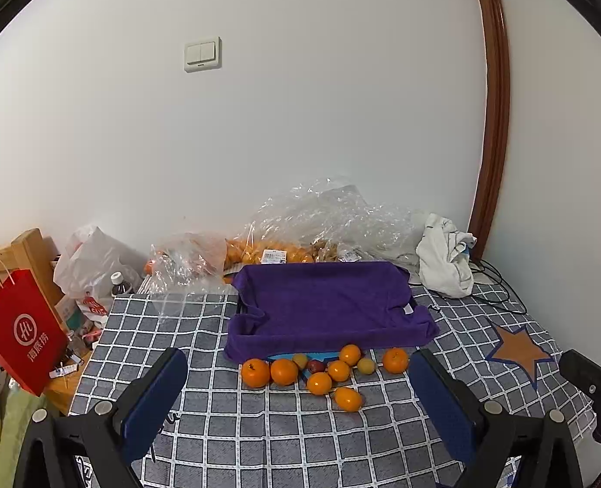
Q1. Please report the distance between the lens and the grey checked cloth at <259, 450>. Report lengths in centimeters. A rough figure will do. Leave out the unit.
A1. 25

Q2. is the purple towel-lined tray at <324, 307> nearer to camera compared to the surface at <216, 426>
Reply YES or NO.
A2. NO.

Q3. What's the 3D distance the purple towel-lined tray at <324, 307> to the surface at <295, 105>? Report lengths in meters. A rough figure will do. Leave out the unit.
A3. 0.46

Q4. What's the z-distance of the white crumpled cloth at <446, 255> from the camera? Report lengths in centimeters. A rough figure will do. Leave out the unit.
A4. 53

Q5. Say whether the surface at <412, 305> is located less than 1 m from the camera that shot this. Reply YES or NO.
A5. YES.

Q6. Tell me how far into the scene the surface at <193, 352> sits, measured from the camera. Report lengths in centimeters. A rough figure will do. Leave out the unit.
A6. 38

